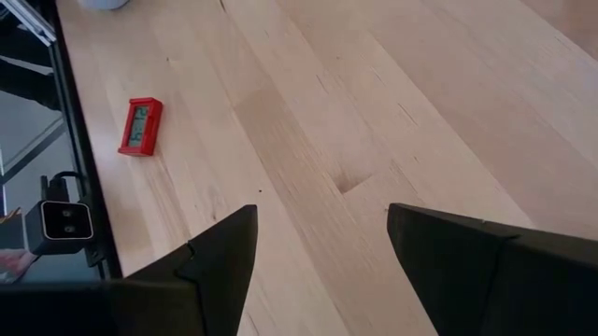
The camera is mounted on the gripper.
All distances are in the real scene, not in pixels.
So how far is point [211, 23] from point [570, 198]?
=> 35.3 cm.
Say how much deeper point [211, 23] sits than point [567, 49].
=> 13.4 cm.
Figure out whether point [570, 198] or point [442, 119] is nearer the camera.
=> Point [570, 198].
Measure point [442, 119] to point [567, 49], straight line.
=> 8.9 cm.
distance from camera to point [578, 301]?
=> 4.3 cm.
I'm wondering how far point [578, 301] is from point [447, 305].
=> 3.5 cm.
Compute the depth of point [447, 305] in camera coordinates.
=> 7.4 cm.
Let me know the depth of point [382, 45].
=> 25.4 cm.
